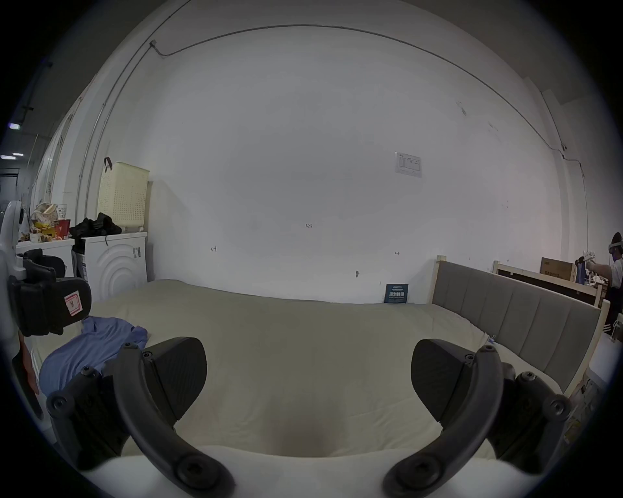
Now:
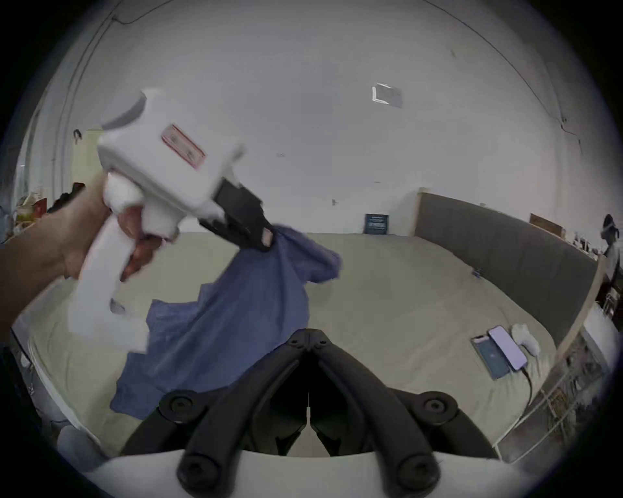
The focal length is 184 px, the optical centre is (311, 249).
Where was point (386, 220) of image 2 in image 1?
[406, 289]
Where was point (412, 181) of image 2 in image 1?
[430, 250]
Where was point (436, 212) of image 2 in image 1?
[452, 280]
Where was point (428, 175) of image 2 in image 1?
[444, 242]
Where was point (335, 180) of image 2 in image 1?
[359, 252]
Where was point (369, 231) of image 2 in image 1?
[389, 301]
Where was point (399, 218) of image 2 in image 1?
[418, 287]
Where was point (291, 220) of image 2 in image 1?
[315, 289]
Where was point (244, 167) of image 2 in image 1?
[273, 234]
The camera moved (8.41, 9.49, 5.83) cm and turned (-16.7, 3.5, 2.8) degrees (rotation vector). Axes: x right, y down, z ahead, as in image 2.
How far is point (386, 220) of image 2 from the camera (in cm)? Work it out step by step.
Same point in image 1: (406, 289)
Lens distortion: too large to triangulate
Estimated depth ≈ 120.8 cm
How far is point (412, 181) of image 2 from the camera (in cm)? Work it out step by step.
Same point in image 1: (430, 250)
Lens distortion: too large to triangulate
Estimated depth ≈ 111.5 cm
